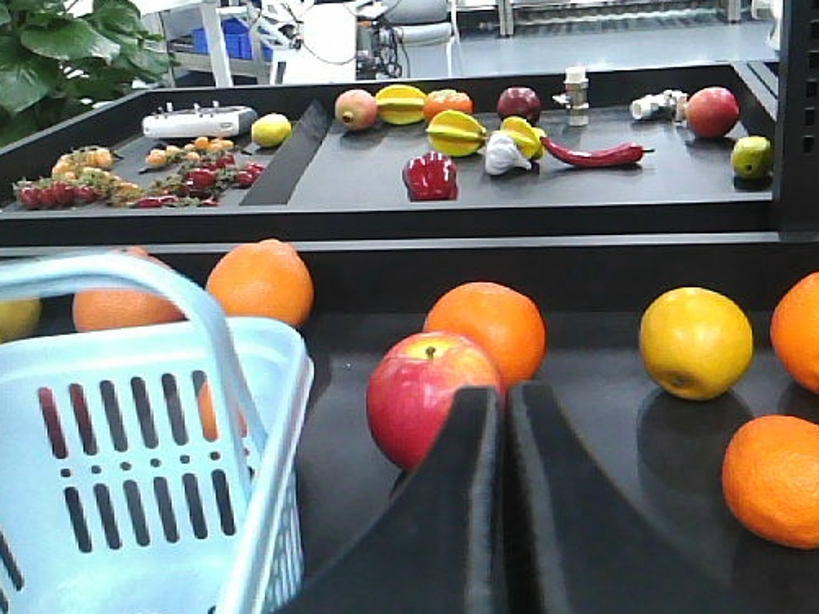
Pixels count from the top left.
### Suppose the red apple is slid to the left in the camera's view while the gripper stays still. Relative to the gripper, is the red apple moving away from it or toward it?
away from it

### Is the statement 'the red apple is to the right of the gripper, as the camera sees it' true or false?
false

